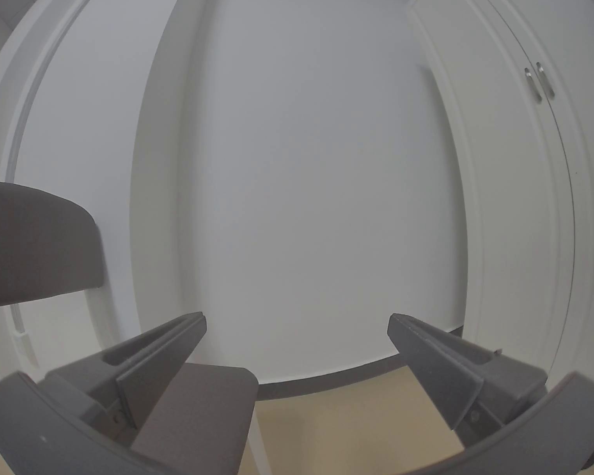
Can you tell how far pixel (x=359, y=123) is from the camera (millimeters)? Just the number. 765
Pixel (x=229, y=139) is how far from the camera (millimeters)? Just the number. 677
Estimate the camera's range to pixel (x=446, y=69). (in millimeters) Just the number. 524
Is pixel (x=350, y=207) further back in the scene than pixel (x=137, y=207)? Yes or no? yes
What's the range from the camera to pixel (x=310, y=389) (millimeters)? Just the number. 753
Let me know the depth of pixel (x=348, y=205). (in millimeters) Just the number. 763
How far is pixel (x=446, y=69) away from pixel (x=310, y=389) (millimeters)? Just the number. 1438
